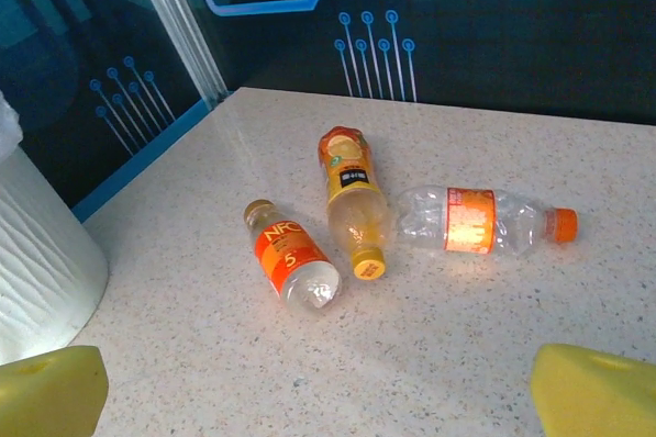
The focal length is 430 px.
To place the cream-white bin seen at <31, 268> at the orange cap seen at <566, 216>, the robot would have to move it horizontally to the right in the image.
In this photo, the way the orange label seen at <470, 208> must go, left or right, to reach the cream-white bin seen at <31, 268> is left.
